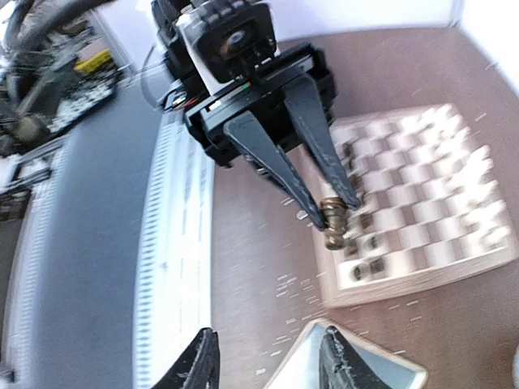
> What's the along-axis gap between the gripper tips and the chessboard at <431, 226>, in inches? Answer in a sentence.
The remaining forward travel before the fingers are even with the chessboard at <431, 226> is 8.4 in.
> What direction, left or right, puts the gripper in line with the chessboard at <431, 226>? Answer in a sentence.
With respect to the fingers, the chessboard at <431, 226> is located on the right.
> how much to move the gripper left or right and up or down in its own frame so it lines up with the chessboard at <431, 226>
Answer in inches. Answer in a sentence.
The sideways and vertical offset from the gripper's axis to the chessboard at <431, 226> is 8.7 in right and 3.3 in down.
